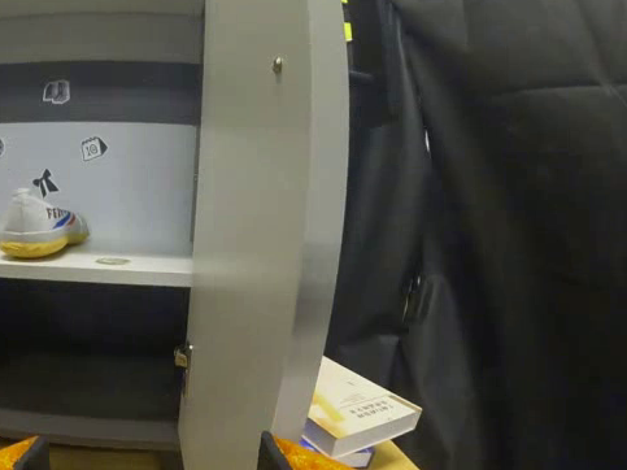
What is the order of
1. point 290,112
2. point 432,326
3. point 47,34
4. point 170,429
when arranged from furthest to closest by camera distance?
point 432,326 → point 47,34 → point 170,429 → point 290,112

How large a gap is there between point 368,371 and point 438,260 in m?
0.385

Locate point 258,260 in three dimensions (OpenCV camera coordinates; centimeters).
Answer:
(-2.4, 1.3, 18.0)

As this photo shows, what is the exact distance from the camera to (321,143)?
0.431ft

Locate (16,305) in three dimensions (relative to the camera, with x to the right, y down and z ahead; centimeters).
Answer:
(-46.0, 12.4, 51.4)

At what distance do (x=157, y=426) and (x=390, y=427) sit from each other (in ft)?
1.166

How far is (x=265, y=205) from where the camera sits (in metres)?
0.175

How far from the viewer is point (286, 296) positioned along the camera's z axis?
145 mm

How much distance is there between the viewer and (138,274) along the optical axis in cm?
35.4

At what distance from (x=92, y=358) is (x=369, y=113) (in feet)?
3.117

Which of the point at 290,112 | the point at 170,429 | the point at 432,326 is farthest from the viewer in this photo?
the point at 432,326

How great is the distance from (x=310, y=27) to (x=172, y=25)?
1.935 ft

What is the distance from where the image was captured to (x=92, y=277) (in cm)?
34.0

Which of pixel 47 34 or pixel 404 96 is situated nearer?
pixel 47 34

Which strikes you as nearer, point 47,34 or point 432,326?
point 47,34

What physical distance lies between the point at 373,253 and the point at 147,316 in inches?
25.41

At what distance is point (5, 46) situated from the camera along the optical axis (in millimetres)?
467

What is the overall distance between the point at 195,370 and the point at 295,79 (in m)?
0.285

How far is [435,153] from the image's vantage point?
1057mm

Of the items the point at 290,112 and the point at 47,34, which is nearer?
the point at 290,112

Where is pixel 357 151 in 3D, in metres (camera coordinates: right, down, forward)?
(0.128, -0.247, 1.079)

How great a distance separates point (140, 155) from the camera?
0.586m

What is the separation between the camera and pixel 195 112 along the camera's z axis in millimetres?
611
